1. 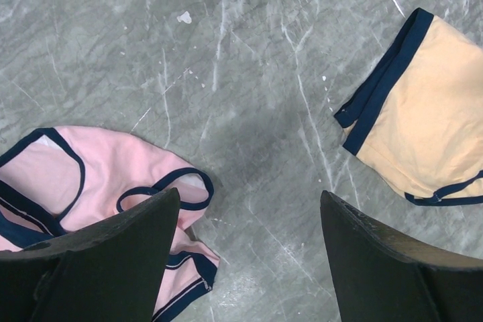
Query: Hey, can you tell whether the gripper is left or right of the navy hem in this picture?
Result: left
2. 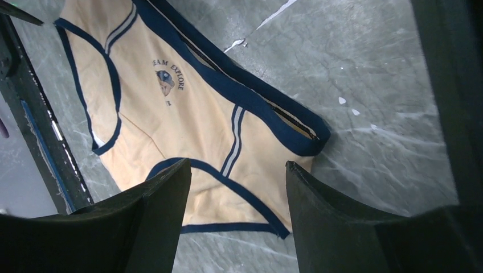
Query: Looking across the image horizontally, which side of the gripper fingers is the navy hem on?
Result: left
